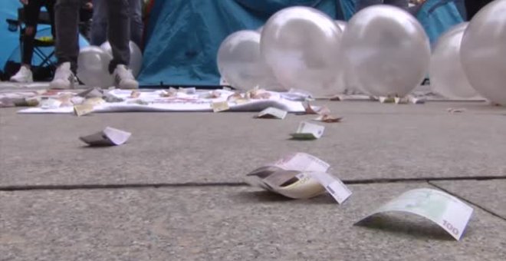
From where the picture was taken, the spot at pixel column 444, row 215 is about 4.1 feet away.
The spot at pixel column 288, row 196 and the scattered banknote seen at column 431, row 209 are 0.6 feet apart.
The z-distance from the camera to the scattered banknote seen at column 431, row 209 is 4.2 feet.
The estimated distance from the spot at pixel column 444, row 215 to the spot at pixel column 297, row 189 is 0.6 feet.
The spot at pixel column 297, row 189 is at a depth of 4.4 feet.
